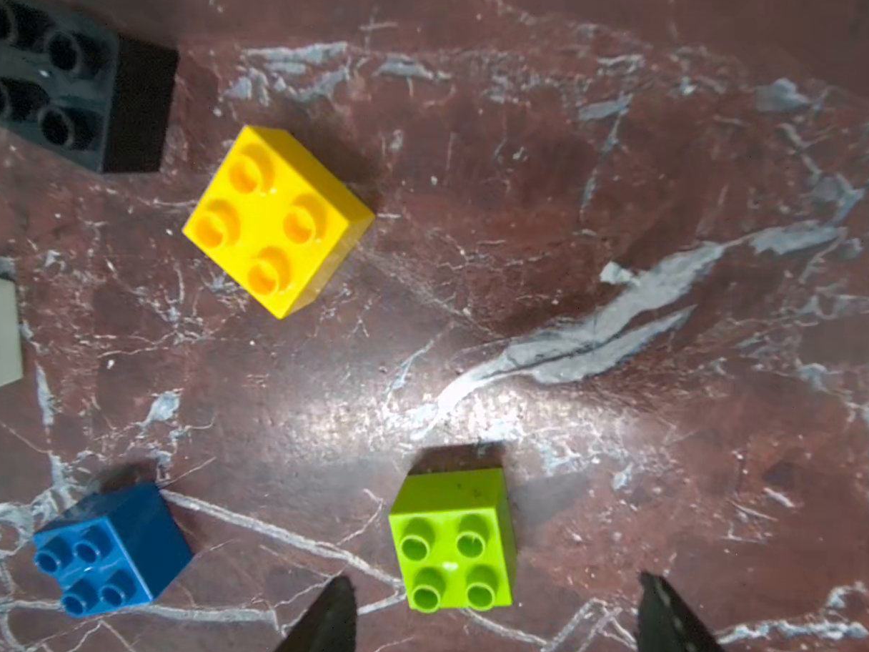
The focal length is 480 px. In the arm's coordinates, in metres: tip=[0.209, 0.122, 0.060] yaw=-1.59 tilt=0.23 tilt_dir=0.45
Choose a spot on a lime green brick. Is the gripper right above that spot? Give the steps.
Lime green brick: pixel (451, 509)
Spot straight below the gripper: (517, 450)
Gap right in the picture: about -0.018 m
Gap up in the picture: about -0.009 m
Picture right, in the arm's axes = (cos(yaw), sin(yaw)) = (cos(-1.59), sin(-1.59)) = (-0.019, -1.000)
Picture up, in the arm's axes = (-sin(yaw), cos(yaw)) = (1.000, -0.019)
Move = gap right * picture right + gap up * picture up = -0.018 * (-0.019, -1.000) + (-0.009) * (1.000, -0.019) = (-0.009, 0.018) m
Goal = tip + move = (0.209, 0.122) + (-0.009, 0.018) = (0.200, 0.140) m
Distance to move = sqrt((-0.009)^2 + 0.018^2) = 0.02012 m
Lined up (within 0.02 m)? 0.02012 >= 0.02, so no
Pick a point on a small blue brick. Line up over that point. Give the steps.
Small blue brick: pixel (113, 551)
Spot straight below the gripper: (517, 450)
Gap right in the picture: about -0.128 m
Gap up in the picture: about -0.033 m
Picture right, in the arm's axes = (cos(yaw), sin(yaw)) = (cos(-1.59), sin(-1.59)) = (-0.019, -1.000)
Picture up, in the arm's axes = (-sin(yaw), cos(yaw)) = (1.000, -0.019)
Move = gap right * picture right + gap up * picture up = -0.128 * (-0.019, -1.000) + (-0.033) * (1.000, -0.019) = (-0.031, 0.129) m
Goal = tip + move = (0.209, 0.122) + (-0.031, 0.129) = (0.178, 0.251) m
Distance to move = sqrt((-0.031)^2 + 0.129^2) = 0.133 m
Lined up already (within 0.02 m)? 0.133 >= 0.02, so no
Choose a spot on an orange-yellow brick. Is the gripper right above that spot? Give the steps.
Orange-yellow brick: pixel (279, 223)
Spot straight below the gripper: (517, 450)
Gap right in the picture: about -0.058 m
Gap up in the picture: about 0.065 m
Picture right, in the arm's axes = (cos(yaw), sin(yaw)) = (cos(-1.59), sin(-1.59)) = (-0.019, -1.000)
Picture up, in the arm's axes = (-sin(yaw), cos(yaw)) = (1.000, -0.019)
Move = gap right * picture right + gap up * picture up = -0.058 * (-0.019, -1.000) + 0.065 * (1.000, -0.019) = (0.066, 0.057) m
Goal = tip + move = (0.209, 0.122) + (0.066, 0.057) = (0.275, 0.179) m
Distance to move = sqrt(0.066^2 + 0.057^2) = 0.087 m
Lined up (within 0.02 m)? 0.087 >= 0.02, so no
